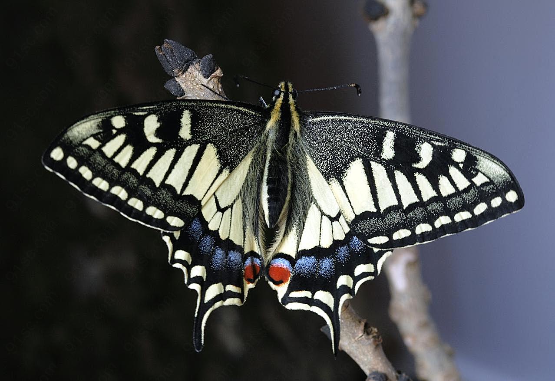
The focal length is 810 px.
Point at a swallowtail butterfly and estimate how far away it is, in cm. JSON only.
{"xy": [279, 192], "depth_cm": 13.1}
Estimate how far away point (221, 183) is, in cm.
13.1
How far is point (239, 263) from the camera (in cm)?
13.0
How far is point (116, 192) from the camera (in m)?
0.119
